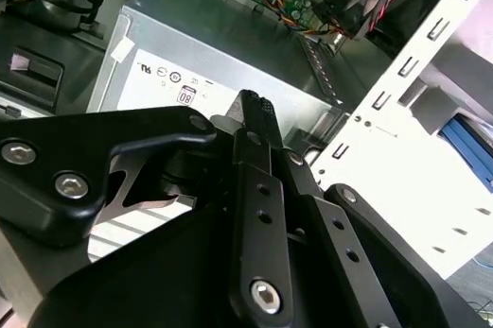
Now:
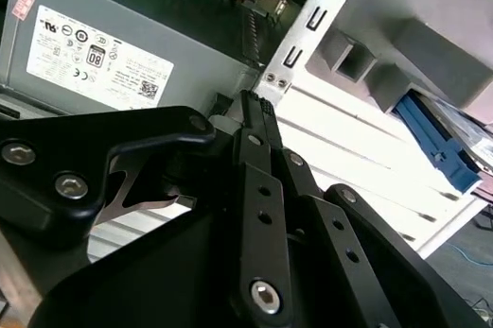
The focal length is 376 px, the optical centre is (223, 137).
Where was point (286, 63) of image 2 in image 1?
[374, 106]
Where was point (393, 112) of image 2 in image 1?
[439, 134]
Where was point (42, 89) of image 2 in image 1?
hidden
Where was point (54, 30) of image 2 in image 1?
[149, 72]
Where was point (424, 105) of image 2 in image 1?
[472, 129]
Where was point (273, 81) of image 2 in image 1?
[360, 122]
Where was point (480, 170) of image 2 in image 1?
out of view
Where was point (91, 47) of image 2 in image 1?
[183, 87]
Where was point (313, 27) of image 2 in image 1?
[404, 75]
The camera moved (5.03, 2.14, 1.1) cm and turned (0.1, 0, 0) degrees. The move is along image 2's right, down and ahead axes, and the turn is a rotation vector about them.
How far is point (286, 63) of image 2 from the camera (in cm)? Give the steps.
Same point in image 1: (374, 106)
Lens distortion: small
Corrected for the turn = (374, 106) rotated by (-0.1, 0, 0) degrees = (374, 107)
Disparity in x = 374 − 286 = 88 px
Pixels from centre = 374 − 223 = 151 px
Depth = (focal length × move right − pixels from centre × move ahead) / disparity = (376 × 5.03 − 151 × 1.1) / 88 = (1891.28 − 166.1) / 88 = 1725.18 / 88 = 19.6 cm
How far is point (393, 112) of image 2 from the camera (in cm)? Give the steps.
Same point in image 1: (439, 134)
Lens distortion: small
Corrected for the turn = (439, 134) rotated by (-0.1, 0, 0) degrees = (439, 135)
Disparity in x = 439 − 393 = 46 px
Pixels from centre = 439 − 223 = 216 px
Depth = (focal length × move right − pixels from centre × move ahead) / disparity = (376 × 5.03 − 216 × 1.1) / 46 = (1891.28 − 237.6) / 46 = 1653.68 / 46 = 35.9 cm
